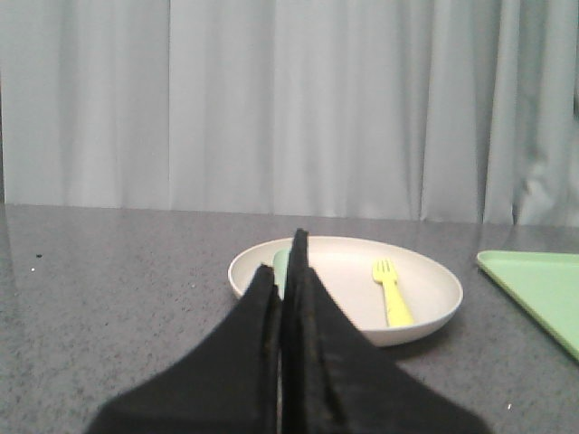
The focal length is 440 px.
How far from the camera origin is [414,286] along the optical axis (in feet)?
1.561

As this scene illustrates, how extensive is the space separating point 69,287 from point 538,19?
79.1 centimetres

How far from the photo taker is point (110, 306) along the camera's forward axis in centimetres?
42.5

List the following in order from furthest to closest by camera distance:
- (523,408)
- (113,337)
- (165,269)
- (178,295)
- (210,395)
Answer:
(165,269)
(178,295)
(113,337)
(523,408)
(210,395)

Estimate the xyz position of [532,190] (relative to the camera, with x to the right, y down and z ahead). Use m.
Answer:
(0.422, -0.012, 0.780)

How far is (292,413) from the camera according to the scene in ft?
0.285

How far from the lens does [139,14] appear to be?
2.393 feet

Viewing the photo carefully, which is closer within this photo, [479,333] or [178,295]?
[479,333]

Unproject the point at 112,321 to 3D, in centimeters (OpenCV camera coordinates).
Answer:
(-15.7, 11.0, 39.6)

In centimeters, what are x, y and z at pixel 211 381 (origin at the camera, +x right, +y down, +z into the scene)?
(-1.2, 2.7, 6.5)

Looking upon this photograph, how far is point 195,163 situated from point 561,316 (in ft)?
1.891

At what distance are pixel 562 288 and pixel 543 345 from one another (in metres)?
0.154

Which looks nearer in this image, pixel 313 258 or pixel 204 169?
pixel 313 258

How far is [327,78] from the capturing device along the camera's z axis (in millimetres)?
747

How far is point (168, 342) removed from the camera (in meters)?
0.366

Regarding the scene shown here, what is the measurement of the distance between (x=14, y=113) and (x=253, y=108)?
1.342 ft

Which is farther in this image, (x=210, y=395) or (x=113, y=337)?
(x=113, y=337)

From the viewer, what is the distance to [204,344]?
3.12 inches

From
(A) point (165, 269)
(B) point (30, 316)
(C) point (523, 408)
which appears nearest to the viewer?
(C) point (523, 408)

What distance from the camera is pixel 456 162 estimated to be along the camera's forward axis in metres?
0.767

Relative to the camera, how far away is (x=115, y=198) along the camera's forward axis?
31.25 inches

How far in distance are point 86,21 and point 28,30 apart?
10.0 centimetres

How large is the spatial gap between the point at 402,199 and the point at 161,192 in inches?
16.83
